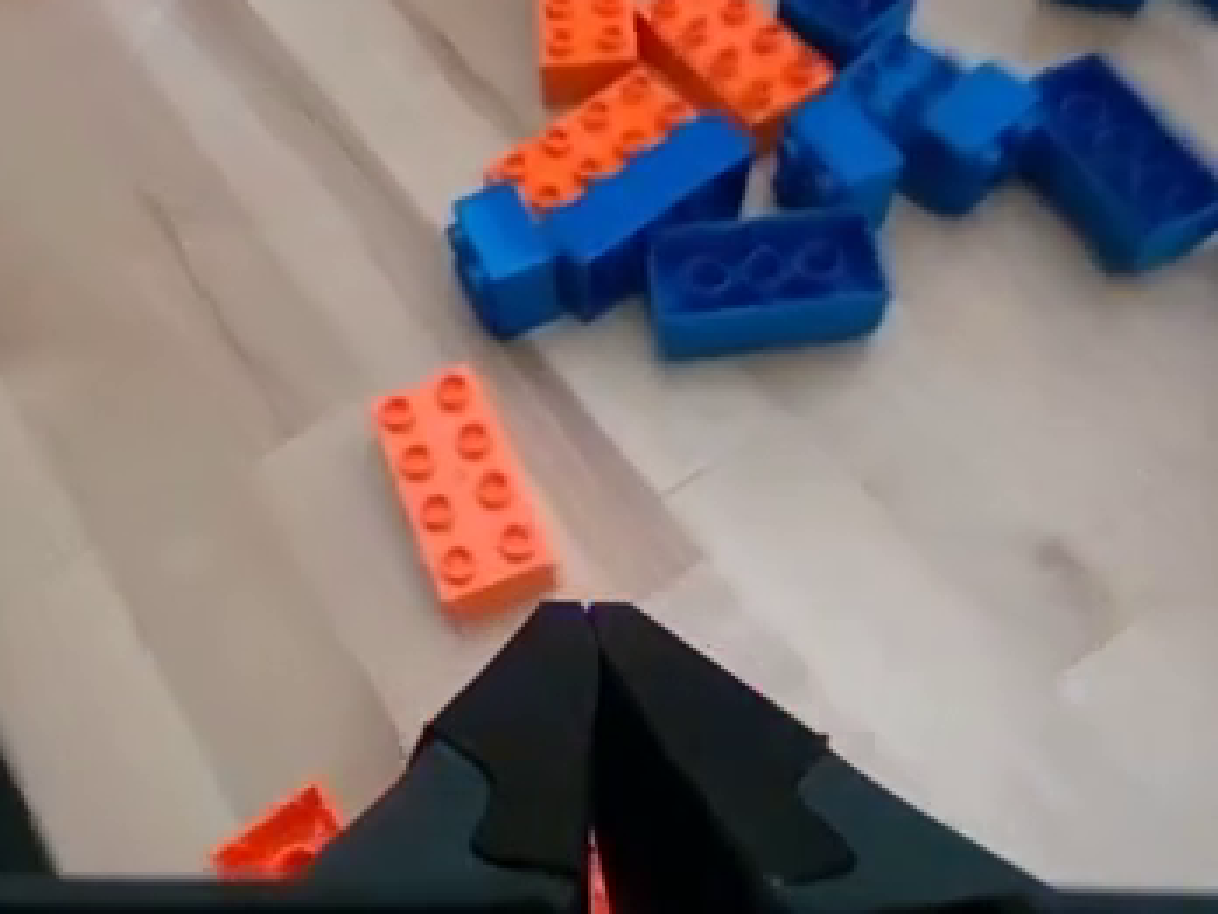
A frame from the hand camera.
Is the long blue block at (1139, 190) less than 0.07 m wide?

Yes

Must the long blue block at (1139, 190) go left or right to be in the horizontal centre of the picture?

Left

